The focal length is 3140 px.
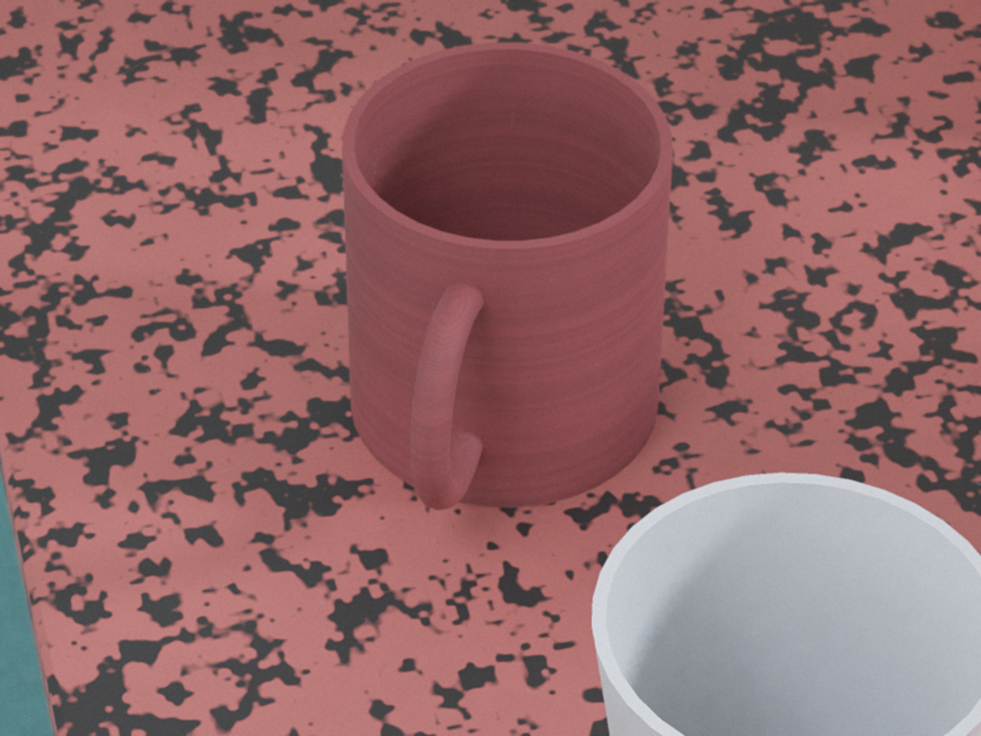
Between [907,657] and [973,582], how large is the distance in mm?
36

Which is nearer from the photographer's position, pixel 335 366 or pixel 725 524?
pixel 725 524

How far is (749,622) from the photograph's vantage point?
2.354 feet

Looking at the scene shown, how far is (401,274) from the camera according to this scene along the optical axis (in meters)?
0.783

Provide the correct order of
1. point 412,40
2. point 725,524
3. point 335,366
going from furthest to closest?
point 412,40 → point 335,366 → point 725,524

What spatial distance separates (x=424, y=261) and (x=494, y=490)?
0.076 meters

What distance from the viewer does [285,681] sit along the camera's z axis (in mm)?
780

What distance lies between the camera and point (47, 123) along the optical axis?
0.944 m

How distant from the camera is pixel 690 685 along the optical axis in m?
0.721

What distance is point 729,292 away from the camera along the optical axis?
88.9cm

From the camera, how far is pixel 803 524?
0.702 metres

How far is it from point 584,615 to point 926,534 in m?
0.133

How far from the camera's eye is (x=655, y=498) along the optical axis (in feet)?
2.717

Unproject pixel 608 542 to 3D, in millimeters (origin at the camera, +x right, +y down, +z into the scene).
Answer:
(31, 45, 816)

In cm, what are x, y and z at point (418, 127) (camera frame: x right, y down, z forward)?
(-1.9, -6.4, 83.2)

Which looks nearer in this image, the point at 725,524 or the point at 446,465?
the point at 725,524

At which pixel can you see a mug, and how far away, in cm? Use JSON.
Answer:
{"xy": [505, 308], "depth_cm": 77.8}

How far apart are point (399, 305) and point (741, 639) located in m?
0.132
